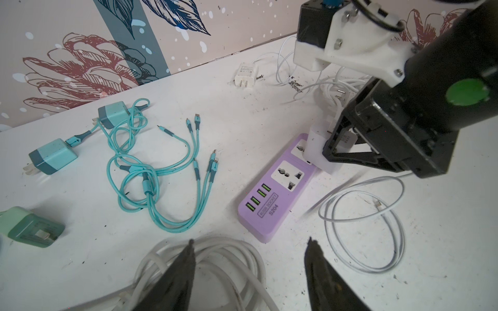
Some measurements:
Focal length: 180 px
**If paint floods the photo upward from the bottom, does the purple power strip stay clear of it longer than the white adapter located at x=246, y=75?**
No.

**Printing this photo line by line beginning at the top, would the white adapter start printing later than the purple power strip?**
No.

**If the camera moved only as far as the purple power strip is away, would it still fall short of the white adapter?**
Yes.

